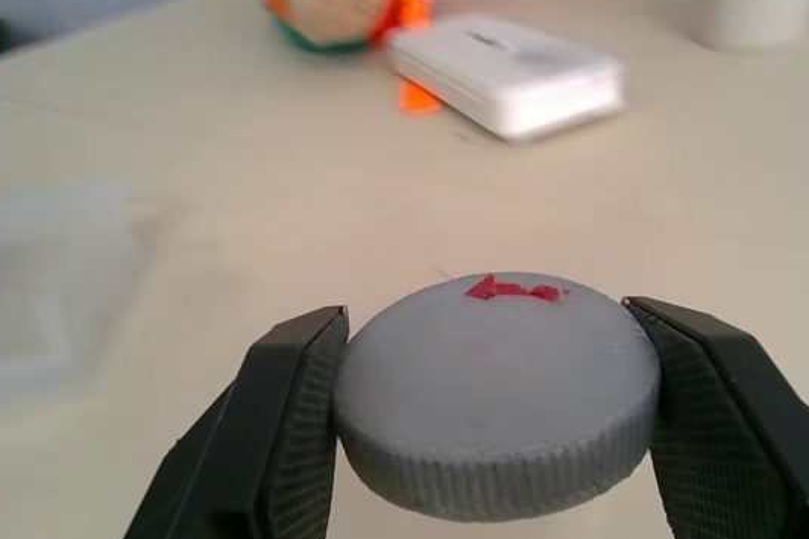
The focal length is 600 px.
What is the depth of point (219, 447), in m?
0.06
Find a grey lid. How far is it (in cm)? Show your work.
Position in the image: (506, 407)
Endpoints: (336, 397), (656, 397)
Apparent size = 656 − 336 = 320 px
Real size ≈ 4.3 cm
Distance = focal length × real size / apparent size = 600 × 4.3 / 320 = 8.1 cm
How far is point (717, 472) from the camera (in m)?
0.07
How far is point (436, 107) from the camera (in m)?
0.42
